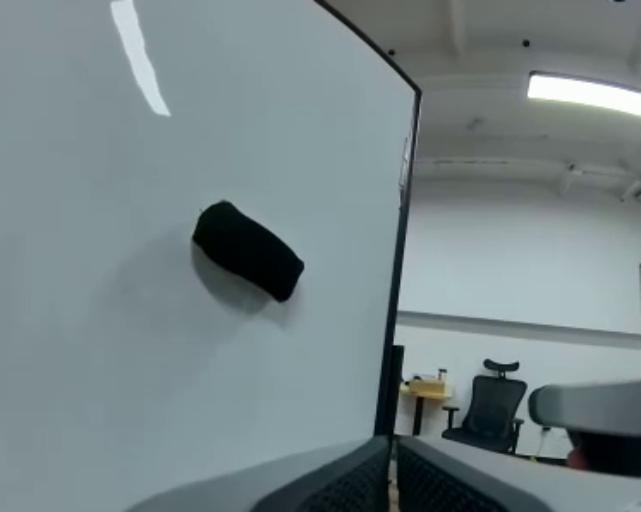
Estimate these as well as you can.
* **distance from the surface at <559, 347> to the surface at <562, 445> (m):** 1.0
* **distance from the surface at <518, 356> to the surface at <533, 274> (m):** 0.9
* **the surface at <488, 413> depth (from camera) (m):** 1.6
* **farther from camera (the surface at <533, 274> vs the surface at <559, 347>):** surface at <533, 274>
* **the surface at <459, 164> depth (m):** 2.6
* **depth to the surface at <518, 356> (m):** 1.9
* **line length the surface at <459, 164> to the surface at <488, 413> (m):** 2.6
